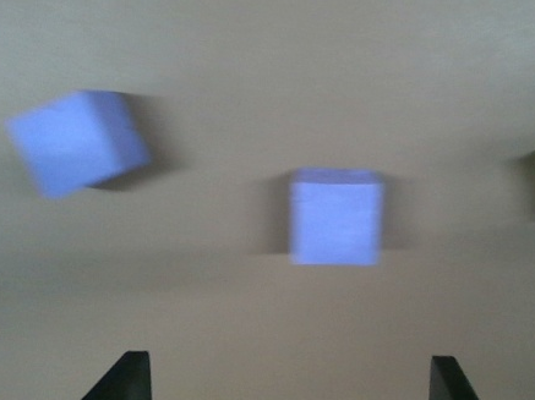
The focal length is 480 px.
Is the width of the purple block near x=78, y=140 above 40 mm?
[a] No [b] Yes
=> [b] Yes
The purple block near x=78, y=140 — depth?
[a] 74 mm [b] 35 mm [c] 155 mm [d] 326 mm
=> [d] 326 mm
